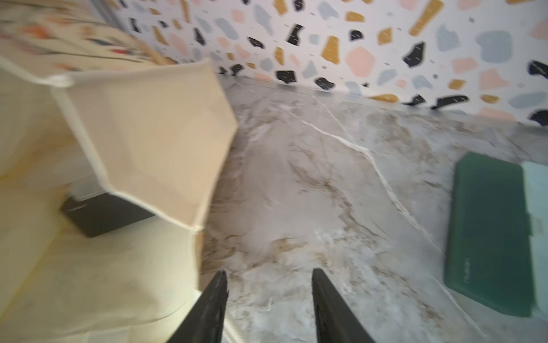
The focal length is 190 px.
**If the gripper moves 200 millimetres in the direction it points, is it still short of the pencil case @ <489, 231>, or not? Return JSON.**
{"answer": false}

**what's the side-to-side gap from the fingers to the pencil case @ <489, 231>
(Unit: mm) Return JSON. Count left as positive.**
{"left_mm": -283}

